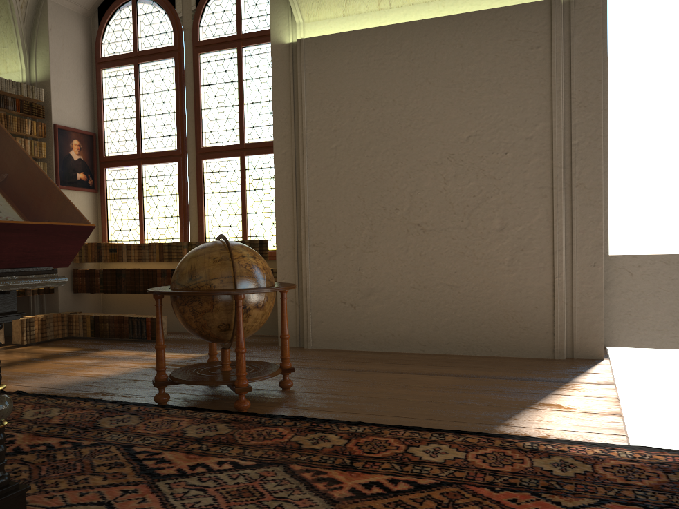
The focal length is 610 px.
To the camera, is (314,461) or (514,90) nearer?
(314,461)

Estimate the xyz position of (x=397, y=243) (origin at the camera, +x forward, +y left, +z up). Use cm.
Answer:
(749, -71, 13)

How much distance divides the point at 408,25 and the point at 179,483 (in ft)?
19.5

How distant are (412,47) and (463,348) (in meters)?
3.63

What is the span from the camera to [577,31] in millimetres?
6784

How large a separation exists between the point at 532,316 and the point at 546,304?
0.68ft

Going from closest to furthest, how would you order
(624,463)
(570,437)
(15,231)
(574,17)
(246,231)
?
(15,231), (624,463), (570,437), (574,17), (246,231)

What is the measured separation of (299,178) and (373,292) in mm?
1804

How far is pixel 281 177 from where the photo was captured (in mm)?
8159

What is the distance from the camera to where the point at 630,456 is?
357cm

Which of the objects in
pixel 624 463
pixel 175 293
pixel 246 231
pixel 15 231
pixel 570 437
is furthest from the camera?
pixel 246 231

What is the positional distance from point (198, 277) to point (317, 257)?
9.93 ft

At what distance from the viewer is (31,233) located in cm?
265

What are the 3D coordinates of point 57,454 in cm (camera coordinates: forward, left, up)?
(388, 179, -127)

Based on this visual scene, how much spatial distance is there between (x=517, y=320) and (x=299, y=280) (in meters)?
2.83

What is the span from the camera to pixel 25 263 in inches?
109

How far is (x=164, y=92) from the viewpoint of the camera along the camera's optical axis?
390 inches

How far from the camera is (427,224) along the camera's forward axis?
7346mm

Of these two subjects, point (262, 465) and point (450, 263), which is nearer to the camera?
point (262, 465)

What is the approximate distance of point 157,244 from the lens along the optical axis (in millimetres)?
9220

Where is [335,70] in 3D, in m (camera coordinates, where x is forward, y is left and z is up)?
(7.75, 0.05, 2.31)

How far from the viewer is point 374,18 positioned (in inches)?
297
